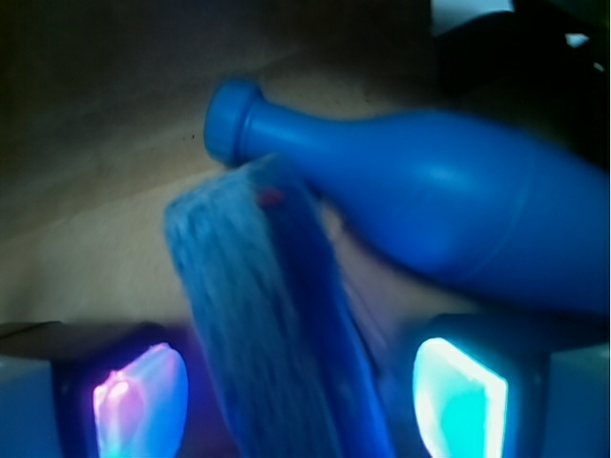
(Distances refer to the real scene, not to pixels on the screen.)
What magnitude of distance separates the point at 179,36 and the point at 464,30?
0.223ft

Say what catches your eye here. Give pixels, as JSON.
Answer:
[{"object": "blue sponge", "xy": [267, 315]}]

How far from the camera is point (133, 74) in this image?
0.069m

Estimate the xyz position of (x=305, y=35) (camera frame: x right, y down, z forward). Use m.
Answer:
(0.004, -0.048, 0.075)

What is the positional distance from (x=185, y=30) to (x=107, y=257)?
54mm

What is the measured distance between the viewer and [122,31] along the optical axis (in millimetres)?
64

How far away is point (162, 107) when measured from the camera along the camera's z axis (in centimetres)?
7.3

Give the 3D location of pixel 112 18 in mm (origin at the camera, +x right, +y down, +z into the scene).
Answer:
(-38, -45, 62)

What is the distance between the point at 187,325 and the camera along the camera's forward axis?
0.228ft

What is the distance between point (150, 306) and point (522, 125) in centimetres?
10.2

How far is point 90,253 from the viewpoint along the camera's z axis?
0.070 m

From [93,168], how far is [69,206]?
0.010m

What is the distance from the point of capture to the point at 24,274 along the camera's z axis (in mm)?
67

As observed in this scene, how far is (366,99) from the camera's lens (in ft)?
0.266

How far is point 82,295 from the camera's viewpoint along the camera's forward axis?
0.222 feet
